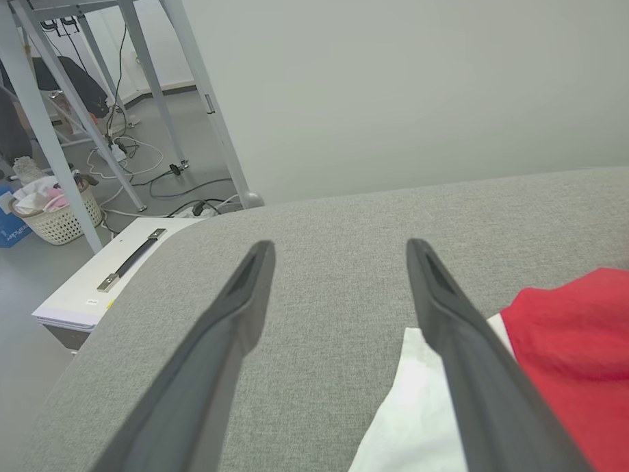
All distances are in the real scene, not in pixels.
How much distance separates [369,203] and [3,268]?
142.1 centimetres

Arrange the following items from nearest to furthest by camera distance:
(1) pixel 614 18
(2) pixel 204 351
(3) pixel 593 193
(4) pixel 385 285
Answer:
(2) pixel 204 351
(4) pixel 385 285
(3) pixel 593 193
(1) pixel 614 18

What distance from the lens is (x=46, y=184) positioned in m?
1.289

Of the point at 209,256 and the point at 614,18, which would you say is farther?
the point at 614,18

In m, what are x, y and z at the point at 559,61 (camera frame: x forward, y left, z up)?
(0.478, -0.375, 0.266)

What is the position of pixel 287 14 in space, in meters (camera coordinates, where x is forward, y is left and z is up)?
(0.496, 0.041, 0.337)

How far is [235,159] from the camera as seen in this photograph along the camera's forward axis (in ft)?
2.231

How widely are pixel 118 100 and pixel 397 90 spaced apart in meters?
2.167

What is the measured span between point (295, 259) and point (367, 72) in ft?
1.192

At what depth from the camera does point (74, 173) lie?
123.2cm

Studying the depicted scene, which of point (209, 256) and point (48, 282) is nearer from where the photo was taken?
point (209, 256)

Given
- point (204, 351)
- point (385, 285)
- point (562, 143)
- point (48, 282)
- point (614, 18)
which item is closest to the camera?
point (204, 351)

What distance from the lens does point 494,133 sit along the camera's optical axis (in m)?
0.564

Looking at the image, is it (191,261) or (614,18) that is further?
(614,18)

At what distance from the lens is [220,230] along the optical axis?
1.411 ft

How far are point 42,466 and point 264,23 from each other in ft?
1.898

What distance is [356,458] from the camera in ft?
0.631

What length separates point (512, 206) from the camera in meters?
0.338

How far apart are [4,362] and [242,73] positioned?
3.103 feet

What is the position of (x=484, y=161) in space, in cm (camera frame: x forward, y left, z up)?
(59.7, -31.3, 13.8)

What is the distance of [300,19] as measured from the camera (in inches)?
19.60

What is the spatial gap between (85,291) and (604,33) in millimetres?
1009

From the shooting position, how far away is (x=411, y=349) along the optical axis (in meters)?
0.231
